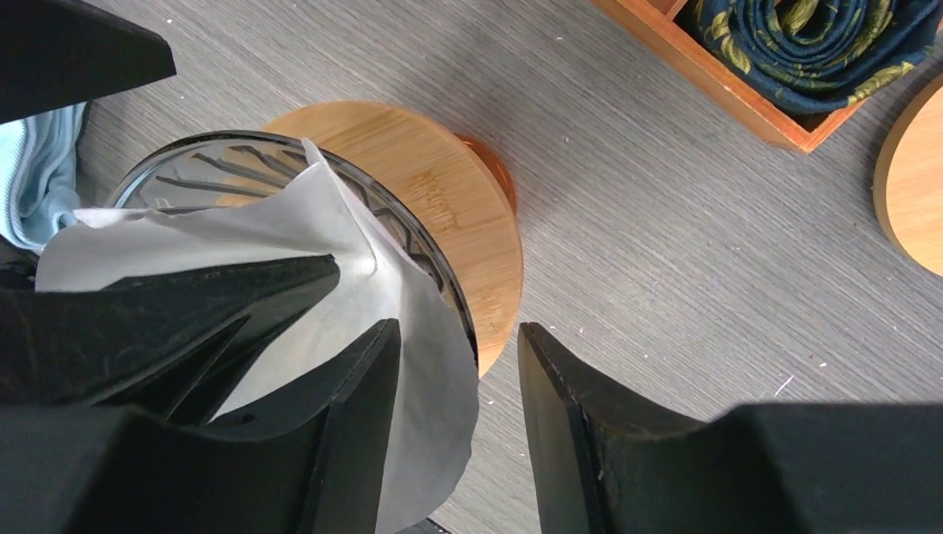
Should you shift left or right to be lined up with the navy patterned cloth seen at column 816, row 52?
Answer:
right
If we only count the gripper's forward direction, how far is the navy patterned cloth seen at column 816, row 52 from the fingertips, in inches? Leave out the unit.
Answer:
4.9
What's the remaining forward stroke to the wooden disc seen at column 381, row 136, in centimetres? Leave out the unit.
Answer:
5.2
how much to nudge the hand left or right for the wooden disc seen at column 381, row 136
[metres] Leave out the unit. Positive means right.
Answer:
-0.024
